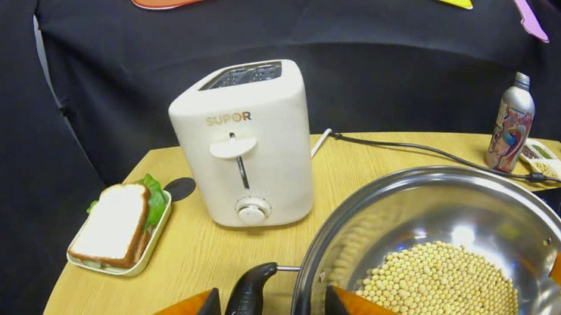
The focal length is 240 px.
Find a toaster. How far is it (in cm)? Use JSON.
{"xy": [243, 142], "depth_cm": 18.5}
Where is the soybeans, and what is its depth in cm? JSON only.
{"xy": [442, 293], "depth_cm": 15.0}
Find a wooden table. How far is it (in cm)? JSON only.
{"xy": [188, 255], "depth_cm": 24.4}
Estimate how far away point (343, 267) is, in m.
0.165
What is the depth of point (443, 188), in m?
0.177
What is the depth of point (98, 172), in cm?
53.5
